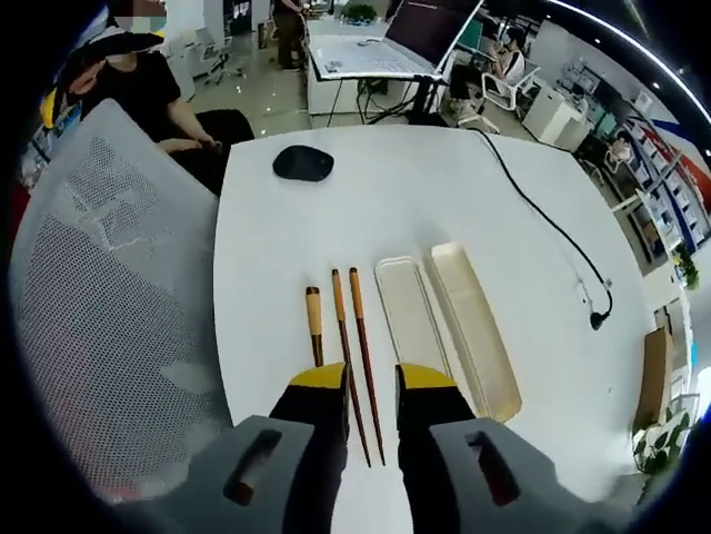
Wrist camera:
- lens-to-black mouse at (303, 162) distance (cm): 32.9
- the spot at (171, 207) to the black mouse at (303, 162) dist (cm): 21.6
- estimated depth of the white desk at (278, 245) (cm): 28.8
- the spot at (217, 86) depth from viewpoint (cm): 226.3
